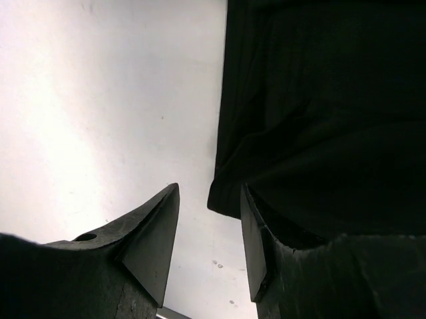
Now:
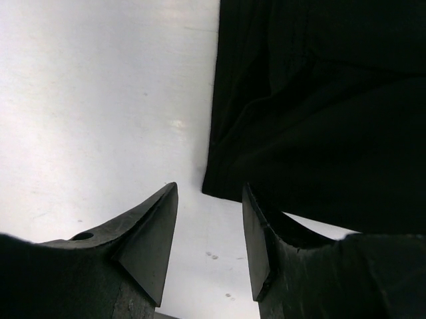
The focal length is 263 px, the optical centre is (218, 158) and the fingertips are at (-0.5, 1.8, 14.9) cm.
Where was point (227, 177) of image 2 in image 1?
[230, 196]
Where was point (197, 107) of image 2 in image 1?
[205, 133]
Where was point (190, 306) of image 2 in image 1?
[198, 307]
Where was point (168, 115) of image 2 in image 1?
[180, 138]
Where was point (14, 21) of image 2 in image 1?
[61, 53]
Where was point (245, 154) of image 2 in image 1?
[244, 178]
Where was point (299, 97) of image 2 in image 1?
[293, 132]
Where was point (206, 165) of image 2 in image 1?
[211, 184]
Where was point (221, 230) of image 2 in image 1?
[226, 242]
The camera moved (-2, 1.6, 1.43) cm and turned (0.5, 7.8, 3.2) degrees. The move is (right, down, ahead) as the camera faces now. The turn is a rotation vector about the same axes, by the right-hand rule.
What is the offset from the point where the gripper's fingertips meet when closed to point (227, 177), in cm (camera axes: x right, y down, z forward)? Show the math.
Match in image 1: (230, 196)
Lens distortion: small
Corrected for the turn = (230, 196) rotated by (-0.5, -7.8, -3.2) degrees = (196, 199)
Disparity in x = 196 - 227 = -31 px
Pixels from centre = 196 - 218 = -22 px
Depth = (focal length * move right - pixels from centre * move ahead) / disparity = (263 * (-2) - (-22) * 1.43) / (-31) = (-526 - (-31.46)) / (-31) = -494.54 / (-31) = 16.0 cm
Right of the camera = (x - centre x) * depth / focal length = (227 - 218) * 16.0 / 263 = 0.5 cm
Down from the camera = (y - centre y) * depth / focal length = (177 - 158) * 16.0 / 263 = 1.2 cm
Offset = (right, down, depth) - fingertips = (0.5, 1.2, 16.0) - (-0.5, 1.8, 14.9) = (1.0, -0.6, 1.1) cm
Is that point where the fingertips would close? maybe
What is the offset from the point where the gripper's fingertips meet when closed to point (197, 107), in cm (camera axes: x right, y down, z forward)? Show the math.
Match in image 1: (205, 133)
Lens distortion: small
Corrected for the turn = (205, 133) rotated by (-0.5, -7.8, -3.2) degrees = (167, 137)
Disparity in x = 167 - 197 = -30 px
Pixels from centre = 167 - 218 = -51 px
Depth = (focal length * move right - pixels from centre * move ahead) / disparity = (263 * (-2) - (-51) * 1.43) / (-30) = (-526 - (-72.93)) / (-30) = -453.07 / (-30) = 15.1 cm
Right of the camera = (x - centre x) * depth / focal length = (197 - 218) * 15.1 / 263 = -1.2 cm
Down from the camera = (y - centre y) * depth / focal length = (107 - 158) * 15.1 / 263 = -2.9 cm
Offset = (right, down, depth) - fingertips = (-1.2, -2.9, 15.1) - (-0.5, 1.8, 14.9) = (-0.7, -4.7, 0.2) cm
Is that point where the fingertips would close? no
